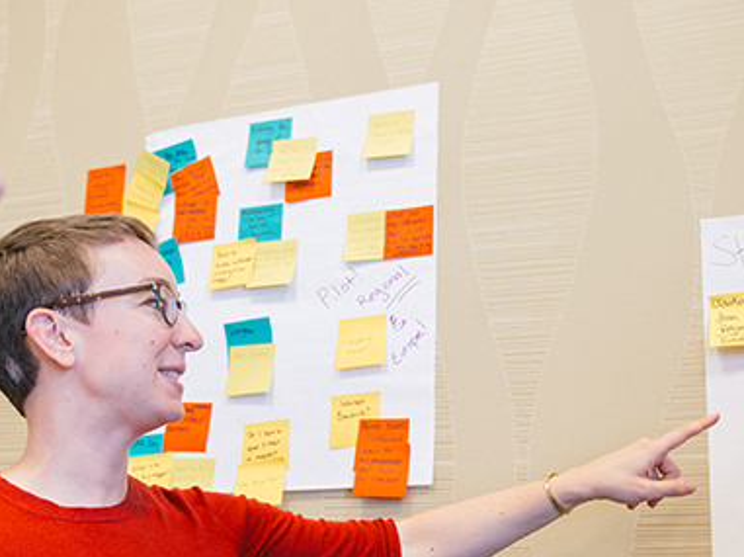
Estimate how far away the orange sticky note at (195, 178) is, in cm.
168.2
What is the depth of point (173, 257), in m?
1.680
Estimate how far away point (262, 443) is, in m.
1.546
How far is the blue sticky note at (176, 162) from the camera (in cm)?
170.3
